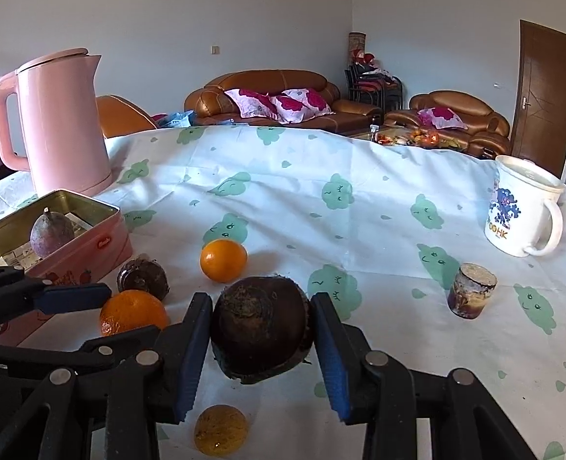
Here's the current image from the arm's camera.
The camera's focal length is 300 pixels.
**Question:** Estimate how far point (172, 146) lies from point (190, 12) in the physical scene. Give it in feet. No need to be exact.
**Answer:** 9 ft

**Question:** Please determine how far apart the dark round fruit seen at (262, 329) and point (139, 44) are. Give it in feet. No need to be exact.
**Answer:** 9 ft

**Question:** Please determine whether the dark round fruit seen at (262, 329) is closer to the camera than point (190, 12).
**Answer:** yes

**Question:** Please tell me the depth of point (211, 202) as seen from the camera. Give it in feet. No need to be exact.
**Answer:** 1 ft

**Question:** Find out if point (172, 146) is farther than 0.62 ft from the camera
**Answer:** yes

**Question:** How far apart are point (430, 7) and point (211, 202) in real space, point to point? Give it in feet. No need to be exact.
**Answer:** 15 ft

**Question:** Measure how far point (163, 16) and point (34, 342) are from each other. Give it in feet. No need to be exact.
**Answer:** 9 ft

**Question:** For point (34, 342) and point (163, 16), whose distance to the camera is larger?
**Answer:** point (163, 16)

